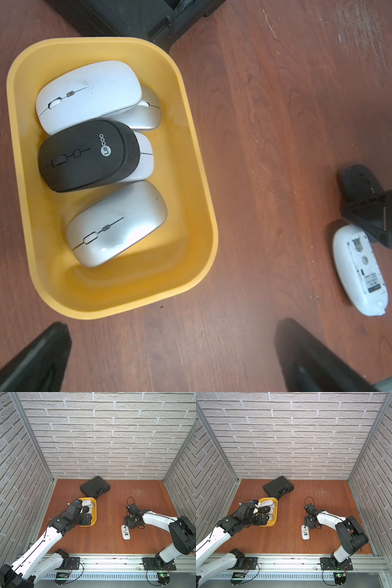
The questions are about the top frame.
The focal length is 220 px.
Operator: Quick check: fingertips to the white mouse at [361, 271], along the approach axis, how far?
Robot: 15.8 centimeters
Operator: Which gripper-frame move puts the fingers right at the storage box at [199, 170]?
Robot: 2.4 centimeters to the right; 1.4 centimeters up; 15.0 centimeters forward
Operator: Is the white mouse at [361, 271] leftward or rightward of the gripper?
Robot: right
